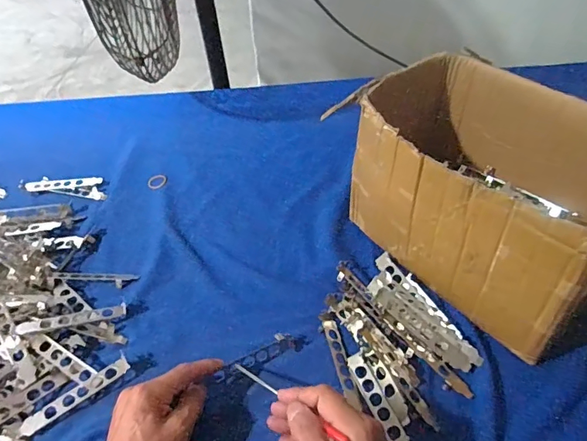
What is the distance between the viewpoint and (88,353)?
20.48 inches

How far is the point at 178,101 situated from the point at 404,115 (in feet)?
1.719

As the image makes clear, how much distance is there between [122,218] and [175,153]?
6.71 inches

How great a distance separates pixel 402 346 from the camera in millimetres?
501

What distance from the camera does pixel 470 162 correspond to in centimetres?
61.3

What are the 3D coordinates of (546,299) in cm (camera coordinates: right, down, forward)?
(23.2, 7.2, 41.1)

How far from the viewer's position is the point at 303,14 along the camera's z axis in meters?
1.146

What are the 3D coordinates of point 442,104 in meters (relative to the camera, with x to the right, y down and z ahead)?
(0.203, -0.158, 0.612)

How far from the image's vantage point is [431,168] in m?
0.437

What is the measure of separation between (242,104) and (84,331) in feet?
1.760

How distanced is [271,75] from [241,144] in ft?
1.714

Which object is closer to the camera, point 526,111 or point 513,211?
point 513,211

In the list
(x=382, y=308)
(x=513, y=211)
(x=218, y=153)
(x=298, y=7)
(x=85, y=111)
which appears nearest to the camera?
(x=513, y=211)

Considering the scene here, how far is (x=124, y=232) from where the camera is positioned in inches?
26.13

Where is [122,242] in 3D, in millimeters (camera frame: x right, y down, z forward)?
(-248, 32, 649)

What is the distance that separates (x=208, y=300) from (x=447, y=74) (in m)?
0.433

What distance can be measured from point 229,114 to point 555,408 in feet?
2.313

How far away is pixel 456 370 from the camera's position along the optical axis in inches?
18.63

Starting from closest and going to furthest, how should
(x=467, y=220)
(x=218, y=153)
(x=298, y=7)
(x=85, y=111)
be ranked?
(x=467, y=220)
(x=218, y=153)
(x=85, y=111)
(x=298, y=7)

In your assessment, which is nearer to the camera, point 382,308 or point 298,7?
point 382,308

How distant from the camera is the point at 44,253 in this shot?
2.047 feet

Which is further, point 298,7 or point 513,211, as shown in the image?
point 298,7

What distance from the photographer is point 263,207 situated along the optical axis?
0.695 m
